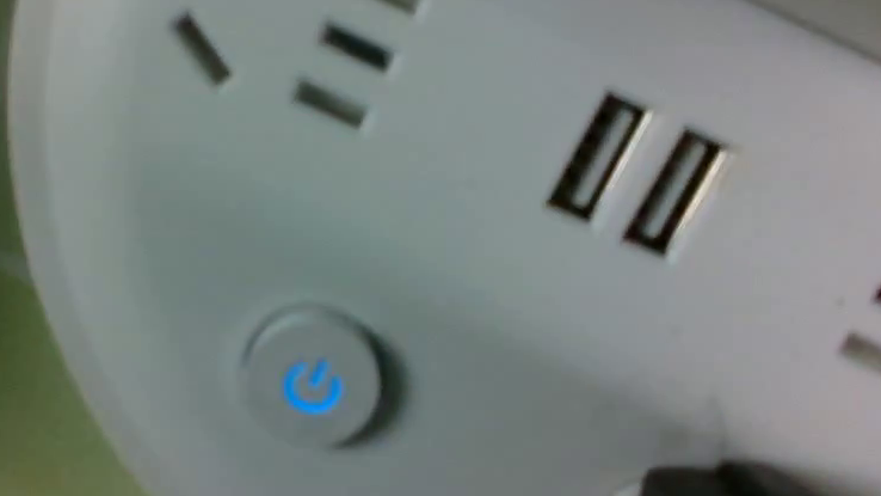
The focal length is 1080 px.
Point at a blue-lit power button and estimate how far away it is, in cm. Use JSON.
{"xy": [312, 389], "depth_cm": 11.8}
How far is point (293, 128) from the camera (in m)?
0.111
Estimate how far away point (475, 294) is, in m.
0.115
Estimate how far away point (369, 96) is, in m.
0.110
